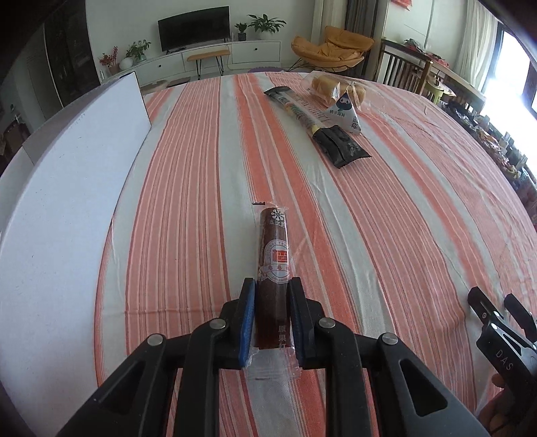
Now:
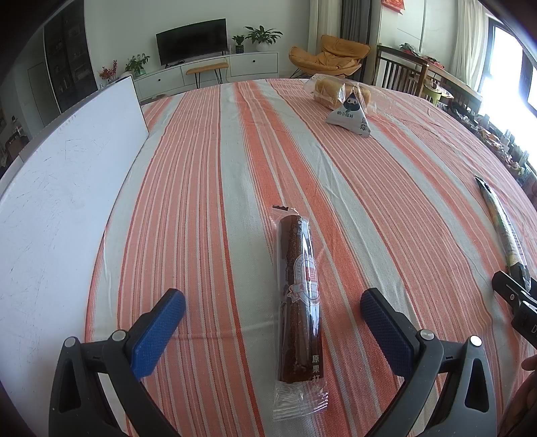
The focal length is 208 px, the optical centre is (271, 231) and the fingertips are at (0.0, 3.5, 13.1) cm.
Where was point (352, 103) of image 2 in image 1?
[344, 103]
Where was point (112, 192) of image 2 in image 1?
[118, 181]
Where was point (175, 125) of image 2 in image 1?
[176, 118]
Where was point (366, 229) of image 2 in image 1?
[345, 222]
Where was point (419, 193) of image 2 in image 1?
[403, 192]
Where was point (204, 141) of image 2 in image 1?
[204, 135]
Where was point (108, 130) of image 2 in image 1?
[114, 126]
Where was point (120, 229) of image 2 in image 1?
[127, 217]
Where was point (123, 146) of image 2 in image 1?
[127, 139]
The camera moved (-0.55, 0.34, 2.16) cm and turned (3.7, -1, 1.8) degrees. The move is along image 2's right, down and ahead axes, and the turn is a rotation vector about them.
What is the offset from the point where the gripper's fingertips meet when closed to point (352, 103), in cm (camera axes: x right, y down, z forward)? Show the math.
In image 1: (344, 103)
Lens distortion: large, but it mostly cancels out here
Without the rotation = (344, 103) rotated by (-3.7, 1, -1.8) degrees = (342, 118)
Disparity in y = 118 − 103 = 15 px
Pixels from centre = 118 − 231 = -113 px
Depth = (focal length × move down − pixels from centre × move ahead) / disparity = (208 × 0.34 − (-113) × 2.16) / 15 = (70.72 − (-244.08)) / 15 = 314.8 / 15 = 21.0 cm
Right of the camera ≈ 10.2 cm
Down from the camera ≈ -16.0 cm
Offset = (right, down, depth) − fingertips = (10.2, -16.0, 21.0) − (0.0, 3.5, 13.1) = (10.2, -19.5, 7.9) cm
Between the fingers? no
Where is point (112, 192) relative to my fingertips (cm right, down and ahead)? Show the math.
In image 1: (118, 181)
Lens distortion: too large to triangulate
Depth ≈ 15.7 cm
Right of the camera ≈ -15.6 cm
Down from the camera ≈ -3.8 cm
Offset = (right, down, depth) − fingertips = (-15.6, -3.8, 15.7) − (0.0, 3.5, 13.1) = (-15.6, -7.3, 2.6) cm
Between the fingers? no
